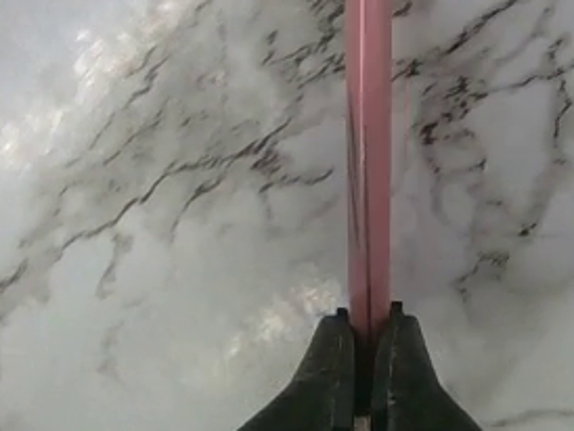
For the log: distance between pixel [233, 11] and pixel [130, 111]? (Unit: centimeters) ~2.7cm
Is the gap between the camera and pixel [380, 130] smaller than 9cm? Nope
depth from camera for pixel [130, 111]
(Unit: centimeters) ~15.5cm
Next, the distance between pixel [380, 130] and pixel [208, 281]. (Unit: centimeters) ~5.5cm
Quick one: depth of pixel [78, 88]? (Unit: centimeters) ~15.5cm
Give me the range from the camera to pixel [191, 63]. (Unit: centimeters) ~14.9cm
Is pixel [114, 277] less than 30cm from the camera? Yep
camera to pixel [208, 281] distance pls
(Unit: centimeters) ~16.6cm
